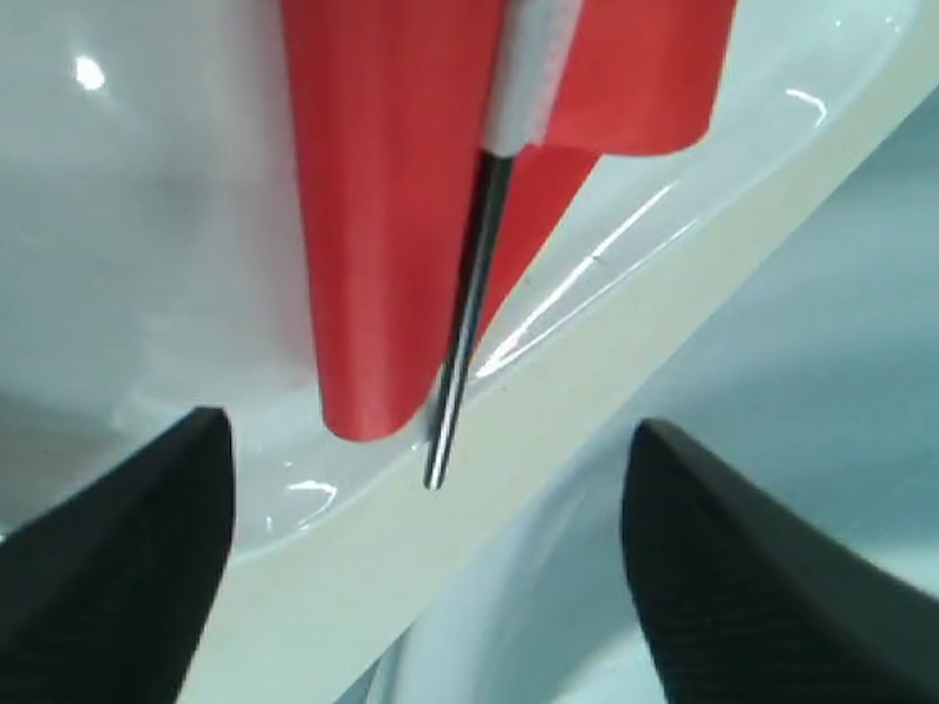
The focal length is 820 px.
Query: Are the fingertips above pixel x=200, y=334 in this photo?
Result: no
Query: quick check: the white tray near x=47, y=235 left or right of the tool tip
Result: left
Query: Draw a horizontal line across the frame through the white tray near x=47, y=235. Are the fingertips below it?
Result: yes
